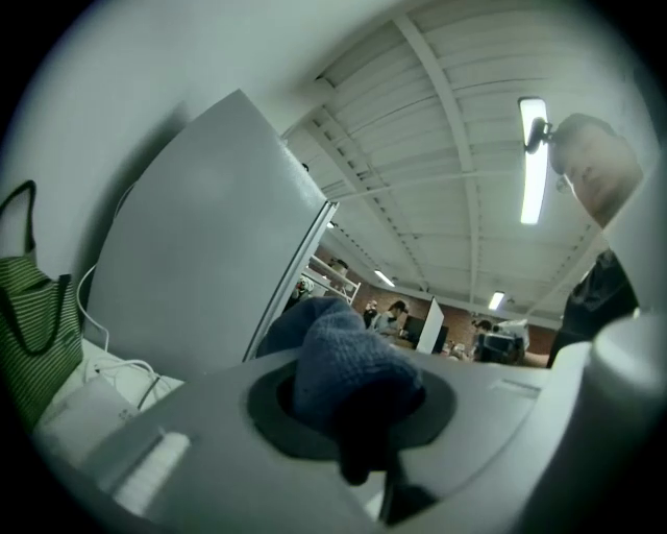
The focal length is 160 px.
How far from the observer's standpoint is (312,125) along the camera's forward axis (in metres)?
1.466

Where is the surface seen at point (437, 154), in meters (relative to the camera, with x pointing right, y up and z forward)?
(0.989, 1.116, 1.223)

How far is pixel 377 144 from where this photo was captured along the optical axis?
144.5 centimetres

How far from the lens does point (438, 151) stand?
1186 mm

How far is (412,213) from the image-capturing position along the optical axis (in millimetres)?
2189

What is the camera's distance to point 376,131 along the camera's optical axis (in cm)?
130.7

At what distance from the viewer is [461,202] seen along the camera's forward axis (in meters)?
1.553

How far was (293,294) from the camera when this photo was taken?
1.723 metres

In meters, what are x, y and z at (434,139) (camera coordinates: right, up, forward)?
(0.897, 1.192, 1.095)

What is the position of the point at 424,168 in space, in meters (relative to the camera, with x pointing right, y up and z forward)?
(0.951, 1.079, 1.439)

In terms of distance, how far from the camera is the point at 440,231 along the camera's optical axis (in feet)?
7.217

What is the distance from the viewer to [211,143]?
0.233 meters
